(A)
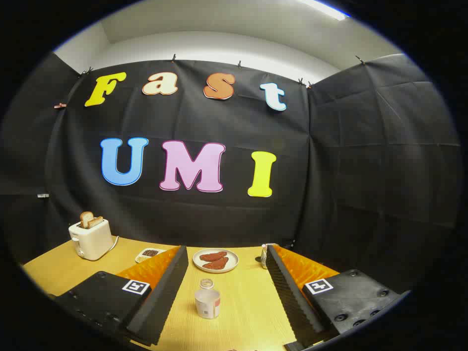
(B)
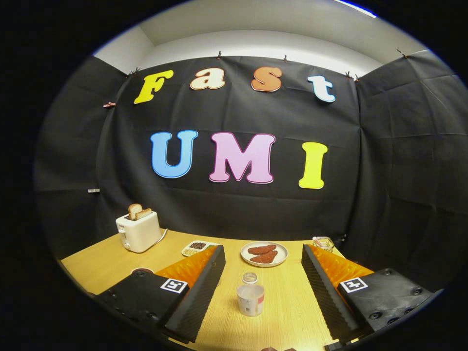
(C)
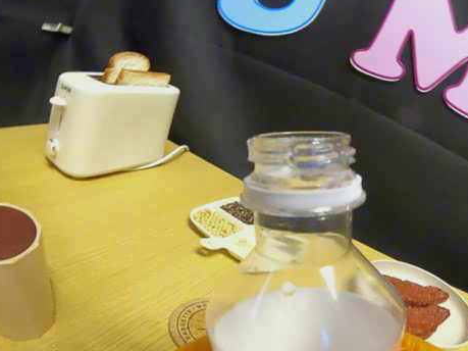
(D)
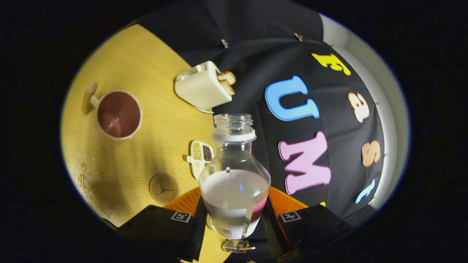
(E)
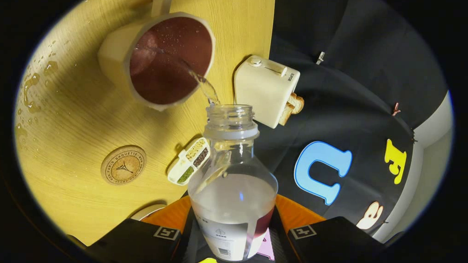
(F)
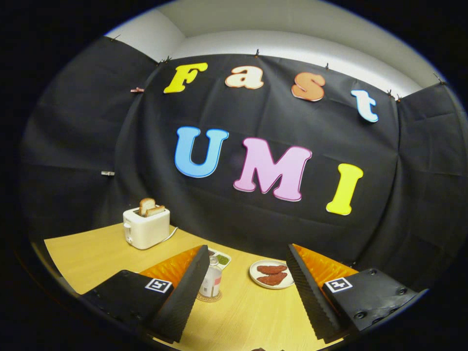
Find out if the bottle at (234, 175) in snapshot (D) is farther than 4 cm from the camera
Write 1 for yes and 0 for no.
1
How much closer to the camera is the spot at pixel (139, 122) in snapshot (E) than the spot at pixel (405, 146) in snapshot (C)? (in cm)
37.1
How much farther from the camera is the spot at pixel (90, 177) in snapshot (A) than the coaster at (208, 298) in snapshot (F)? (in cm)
36.4
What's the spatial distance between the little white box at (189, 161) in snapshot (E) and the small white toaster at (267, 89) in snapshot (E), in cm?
29.7
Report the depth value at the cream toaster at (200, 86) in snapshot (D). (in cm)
36.2
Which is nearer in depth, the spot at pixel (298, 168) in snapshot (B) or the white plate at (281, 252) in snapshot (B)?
white plate at (281, 252) in snapshot (B)
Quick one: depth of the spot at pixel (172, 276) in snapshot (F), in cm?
7.9
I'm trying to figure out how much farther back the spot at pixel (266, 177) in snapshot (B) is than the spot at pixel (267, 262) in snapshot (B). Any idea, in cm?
32.5
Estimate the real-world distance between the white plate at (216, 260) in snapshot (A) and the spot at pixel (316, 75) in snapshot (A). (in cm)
180.9
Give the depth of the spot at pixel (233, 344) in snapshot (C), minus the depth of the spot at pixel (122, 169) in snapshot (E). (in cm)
-12.0
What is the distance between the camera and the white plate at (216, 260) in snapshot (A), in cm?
60.6
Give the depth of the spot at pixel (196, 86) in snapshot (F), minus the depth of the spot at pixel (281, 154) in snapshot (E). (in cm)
23.8
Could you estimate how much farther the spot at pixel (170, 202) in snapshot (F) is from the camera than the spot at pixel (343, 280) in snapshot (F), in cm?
83.3
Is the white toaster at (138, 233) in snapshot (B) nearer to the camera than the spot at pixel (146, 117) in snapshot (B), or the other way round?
white toaster at (138, 233) in snapshot (B)
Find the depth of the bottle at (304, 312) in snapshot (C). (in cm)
8.0
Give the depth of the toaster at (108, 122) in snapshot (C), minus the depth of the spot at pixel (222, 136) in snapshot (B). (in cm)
-35.3
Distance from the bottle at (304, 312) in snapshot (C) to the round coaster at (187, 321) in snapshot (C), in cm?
24.6
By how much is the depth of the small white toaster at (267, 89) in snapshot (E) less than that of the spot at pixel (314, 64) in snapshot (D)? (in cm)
24.3
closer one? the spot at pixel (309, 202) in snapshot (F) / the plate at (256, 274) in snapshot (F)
plate at (256, 274) in snapshot (F)
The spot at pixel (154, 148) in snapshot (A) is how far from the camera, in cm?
79.8
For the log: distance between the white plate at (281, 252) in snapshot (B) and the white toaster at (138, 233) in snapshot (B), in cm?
61.4
